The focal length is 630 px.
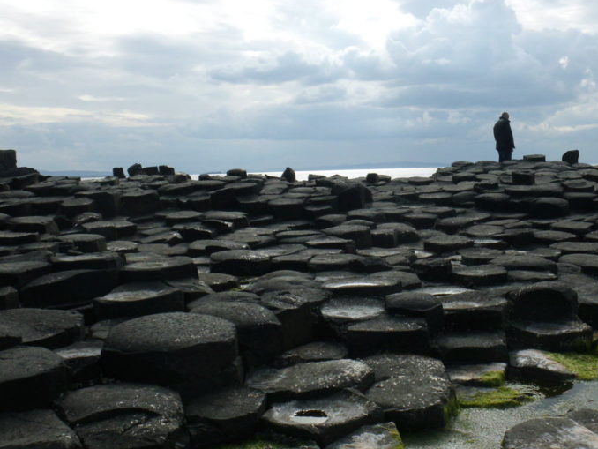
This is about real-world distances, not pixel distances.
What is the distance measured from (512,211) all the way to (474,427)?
7.17m

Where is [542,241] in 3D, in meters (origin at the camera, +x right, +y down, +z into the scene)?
(3.39, 0.24, 8.58)

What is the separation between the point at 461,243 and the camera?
829 centimetres

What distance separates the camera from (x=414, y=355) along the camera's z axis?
4969 millimetres

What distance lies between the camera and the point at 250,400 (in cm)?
418

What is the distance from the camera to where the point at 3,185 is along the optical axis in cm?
1421

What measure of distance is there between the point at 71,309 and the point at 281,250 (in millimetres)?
2931

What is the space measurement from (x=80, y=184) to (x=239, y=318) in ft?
33.1

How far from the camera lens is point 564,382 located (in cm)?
463

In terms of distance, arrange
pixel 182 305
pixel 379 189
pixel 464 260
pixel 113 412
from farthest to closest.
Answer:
1. pixel 379 189
2. pixel 464 260
3. pixel 182 305
4. pixel 113 412

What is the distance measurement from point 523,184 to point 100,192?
302 inches

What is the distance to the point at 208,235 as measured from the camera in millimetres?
9667

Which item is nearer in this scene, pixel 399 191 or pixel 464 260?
pixel 464 260

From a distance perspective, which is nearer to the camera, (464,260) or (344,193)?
(464,260)

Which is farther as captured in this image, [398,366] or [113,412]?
[398,366]

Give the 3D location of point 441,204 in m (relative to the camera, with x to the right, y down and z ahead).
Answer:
(2.60, -0.37, 11.41)

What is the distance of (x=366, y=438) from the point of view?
12.3 ft

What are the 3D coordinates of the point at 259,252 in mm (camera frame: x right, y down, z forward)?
(-484, 350, 8073)

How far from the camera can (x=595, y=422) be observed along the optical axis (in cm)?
380

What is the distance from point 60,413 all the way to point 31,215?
308 inches

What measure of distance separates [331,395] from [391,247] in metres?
4.81

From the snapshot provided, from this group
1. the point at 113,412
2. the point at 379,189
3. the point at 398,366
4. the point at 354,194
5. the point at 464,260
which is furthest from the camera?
the point at 379,189

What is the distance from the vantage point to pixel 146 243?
954cm
